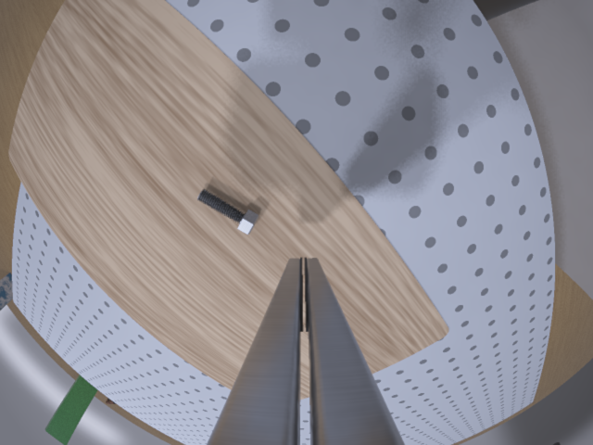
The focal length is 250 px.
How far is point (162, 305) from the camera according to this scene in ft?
0.621

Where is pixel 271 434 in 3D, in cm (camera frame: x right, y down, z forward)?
(-0.4, 3.6, 3.2)

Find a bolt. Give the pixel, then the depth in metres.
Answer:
[229,211], 0.138 metres

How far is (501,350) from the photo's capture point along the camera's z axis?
0.636 feet

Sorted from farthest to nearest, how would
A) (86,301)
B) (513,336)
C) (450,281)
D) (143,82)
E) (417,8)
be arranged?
(86,301) → (513,336) → (450,281) → (143,82) → (417,8)

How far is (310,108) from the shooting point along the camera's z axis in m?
0.121

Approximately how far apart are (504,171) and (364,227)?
0.340 ft

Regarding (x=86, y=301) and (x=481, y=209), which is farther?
(x=86, y=301)

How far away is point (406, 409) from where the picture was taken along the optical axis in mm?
246

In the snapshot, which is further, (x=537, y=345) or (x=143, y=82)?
(x=537, y=345)

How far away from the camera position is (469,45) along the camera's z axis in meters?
0.094

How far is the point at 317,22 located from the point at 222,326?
0.222 meters

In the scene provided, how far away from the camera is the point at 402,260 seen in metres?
0.153

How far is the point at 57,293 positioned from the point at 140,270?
0.200 meters

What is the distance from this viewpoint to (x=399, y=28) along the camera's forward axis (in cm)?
9.7

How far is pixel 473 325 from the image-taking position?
0.176 metres

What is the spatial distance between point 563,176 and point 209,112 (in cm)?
69.7

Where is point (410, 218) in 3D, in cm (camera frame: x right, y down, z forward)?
(6.9, -0.3, 14.1)
